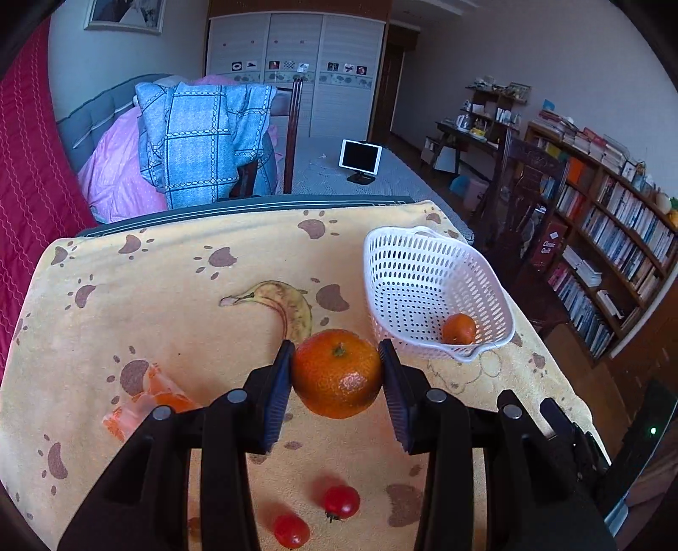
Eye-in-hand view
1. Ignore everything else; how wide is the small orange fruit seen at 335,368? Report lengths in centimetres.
It measures about 3.6 centimetres.
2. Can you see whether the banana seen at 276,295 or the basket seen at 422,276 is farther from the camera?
The basket.
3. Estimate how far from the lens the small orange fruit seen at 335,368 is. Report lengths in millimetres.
94 millimetres.
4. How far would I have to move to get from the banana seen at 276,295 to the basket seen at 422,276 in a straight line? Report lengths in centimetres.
approx 19.5 centimetres
